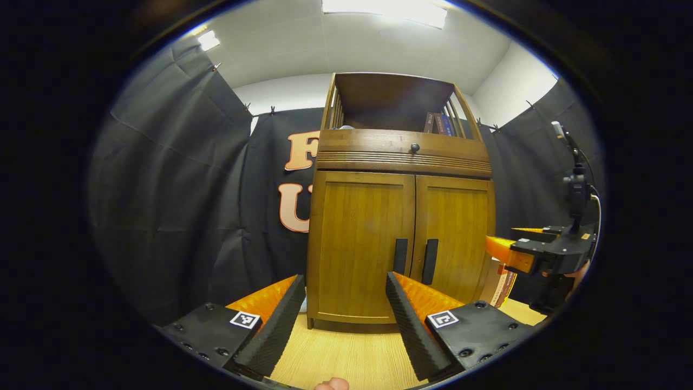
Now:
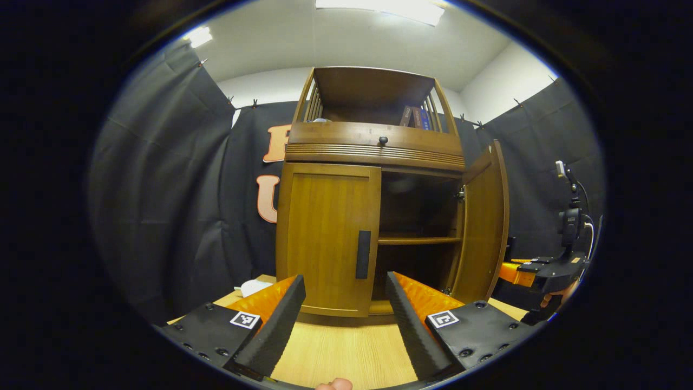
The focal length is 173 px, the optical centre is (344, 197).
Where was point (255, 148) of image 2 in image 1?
[276, 155]
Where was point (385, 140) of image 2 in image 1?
[417, 147]
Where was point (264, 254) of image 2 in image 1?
[287, 263]
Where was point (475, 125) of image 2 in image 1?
[492, 129]
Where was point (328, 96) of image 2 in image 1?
[349, 102]
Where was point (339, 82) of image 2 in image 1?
[360, 88]
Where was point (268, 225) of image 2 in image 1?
[291, 234]
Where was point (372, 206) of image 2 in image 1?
[406, 214]
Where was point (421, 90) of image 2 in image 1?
[441, 96]
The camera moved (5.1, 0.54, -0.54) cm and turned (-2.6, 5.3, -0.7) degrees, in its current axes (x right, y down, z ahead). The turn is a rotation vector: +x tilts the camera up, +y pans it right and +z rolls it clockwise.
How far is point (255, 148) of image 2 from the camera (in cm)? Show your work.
In image 1: (276, 155)
Lens distortion: too large to triangulate
Depth by eye ≈ 101.4 cm
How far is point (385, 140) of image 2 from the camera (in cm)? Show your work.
In image 1: (417, 147)
Lens distortion: too large to triangulate
Depth by eye ≈ 47.0 cm
